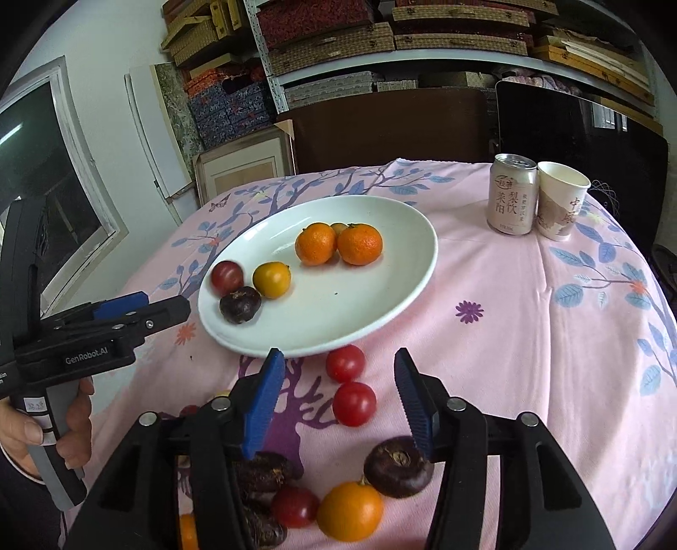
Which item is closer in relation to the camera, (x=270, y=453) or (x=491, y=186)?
(x=270, y=453)

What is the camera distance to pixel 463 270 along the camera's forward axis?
24.3 centimetres

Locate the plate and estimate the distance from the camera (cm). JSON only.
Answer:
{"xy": [338, 321], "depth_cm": 22.0}

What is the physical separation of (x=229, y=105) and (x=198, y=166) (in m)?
0.382

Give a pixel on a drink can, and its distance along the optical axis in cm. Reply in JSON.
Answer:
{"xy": [512, 195], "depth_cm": 23.1}

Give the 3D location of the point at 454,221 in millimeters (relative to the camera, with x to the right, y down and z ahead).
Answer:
(147, -87, 306)

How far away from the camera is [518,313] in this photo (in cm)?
19.0

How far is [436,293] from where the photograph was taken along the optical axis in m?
0.230

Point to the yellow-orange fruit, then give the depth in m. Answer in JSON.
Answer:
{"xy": [271, 279], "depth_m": 0.239}

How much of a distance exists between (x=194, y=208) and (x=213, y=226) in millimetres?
1115

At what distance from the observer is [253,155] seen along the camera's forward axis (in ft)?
3.514

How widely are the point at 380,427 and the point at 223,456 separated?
12.8 centimetres

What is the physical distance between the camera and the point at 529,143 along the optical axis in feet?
2.107

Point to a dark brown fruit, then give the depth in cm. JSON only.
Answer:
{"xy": [398, 465], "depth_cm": 11.9}

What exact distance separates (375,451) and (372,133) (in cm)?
107.4

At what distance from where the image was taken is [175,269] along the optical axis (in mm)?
377

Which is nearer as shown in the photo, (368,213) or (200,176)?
(368,213)

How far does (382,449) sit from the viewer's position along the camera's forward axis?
13.0 centimetres

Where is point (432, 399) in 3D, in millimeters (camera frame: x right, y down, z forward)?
(31, 38, 79)

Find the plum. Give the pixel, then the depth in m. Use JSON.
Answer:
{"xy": [227, 277], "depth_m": 0.255}

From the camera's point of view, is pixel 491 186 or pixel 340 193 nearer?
pixel 491 186

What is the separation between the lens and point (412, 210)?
275mm
